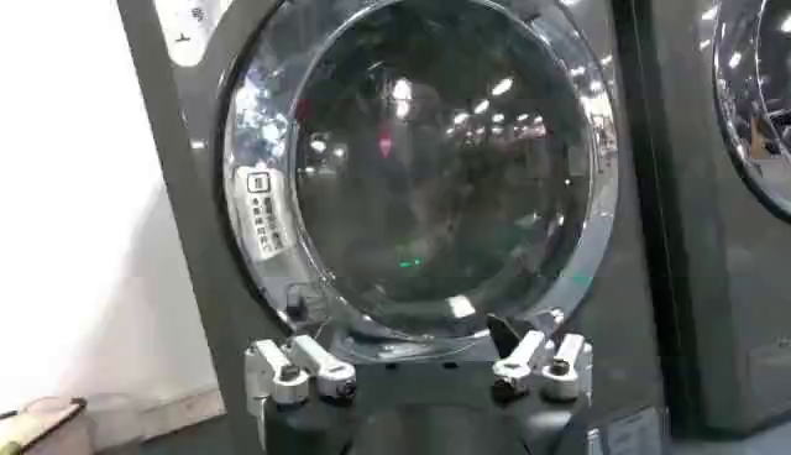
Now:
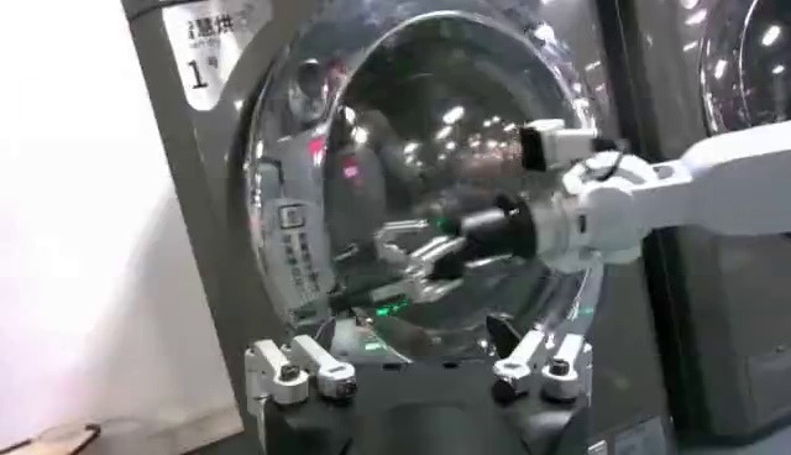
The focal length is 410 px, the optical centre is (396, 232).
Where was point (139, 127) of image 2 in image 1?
[133, 99]
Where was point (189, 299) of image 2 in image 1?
[181, 277]
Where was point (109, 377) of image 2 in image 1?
[97, 352]
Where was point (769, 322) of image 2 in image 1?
[773, 315]
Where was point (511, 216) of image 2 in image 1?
moved
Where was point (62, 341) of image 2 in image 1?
[50, 314]
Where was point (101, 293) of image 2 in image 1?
[91, 267]
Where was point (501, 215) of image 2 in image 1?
moved
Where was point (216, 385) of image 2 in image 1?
[206, 364]
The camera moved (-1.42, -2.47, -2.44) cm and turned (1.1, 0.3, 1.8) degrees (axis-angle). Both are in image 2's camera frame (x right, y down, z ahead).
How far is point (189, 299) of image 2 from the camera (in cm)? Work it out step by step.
Same point in image 1: (181, 277)
Lens distortion: small
With the camera's turn undone = (181, 277) rotated by (-1.1, -0.3, -1.8) degrees = (179, 292)
Shift in x = 179 - 189 = -10 px
Pixels from centre = 179 - 396 = -217 px
Depth = (focal length * move right - pixels from centre * move ahead) / shift = (410 * (-1.42) - (-217) * (-2.44)) / (-10) = (-582.2 - 529.48) / (-10) = -1111.68 / (-10) = 111.2 cm
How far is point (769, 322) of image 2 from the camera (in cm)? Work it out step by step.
Same point in image 1: (773, 315)
Lens distortion: small
With the camera's turn undone = (773, 315) rotated by (-1.1, -0.3, -1.8) degrees = (773, 311)
Shift in y = 311 - 322 = -11 px
Pixels from centre = 311 - 232 = 79 px
Depth = (focal length * move down - pixels from centre * move ahead) / shift = (410 * (-2.47) - 79 * (-2.44)) / (-11) = (-1012.7 - (-192.76)) / (-11) = -819.94 / (-11) = 74.5 cm
